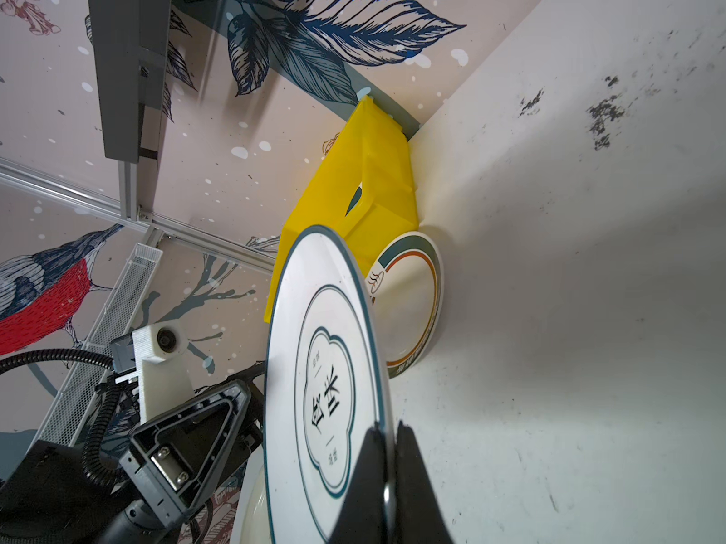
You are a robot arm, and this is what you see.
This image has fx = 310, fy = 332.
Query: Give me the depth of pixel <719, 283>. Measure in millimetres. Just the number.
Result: 150
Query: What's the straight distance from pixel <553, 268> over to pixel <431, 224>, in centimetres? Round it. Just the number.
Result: 19
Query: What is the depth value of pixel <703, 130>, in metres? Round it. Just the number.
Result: 0.17
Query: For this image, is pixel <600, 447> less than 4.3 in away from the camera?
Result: no
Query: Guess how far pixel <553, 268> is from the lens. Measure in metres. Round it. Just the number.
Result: 0.23
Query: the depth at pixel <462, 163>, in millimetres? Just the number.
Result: 381
